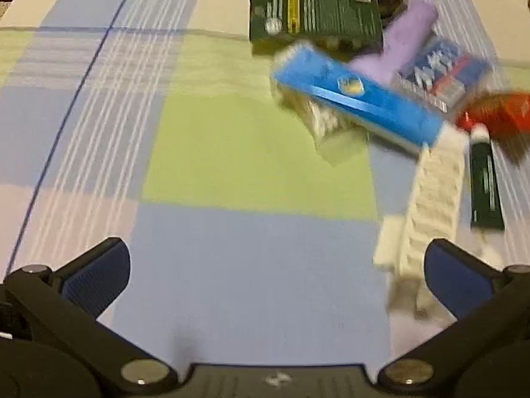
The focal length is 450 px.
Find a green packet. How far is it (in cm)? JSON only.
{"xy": [325, 8], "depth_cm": 37.6}
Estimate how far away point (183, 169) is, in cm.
29.3
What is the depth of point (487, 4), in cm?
46.1
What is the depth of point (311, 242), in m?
0.26
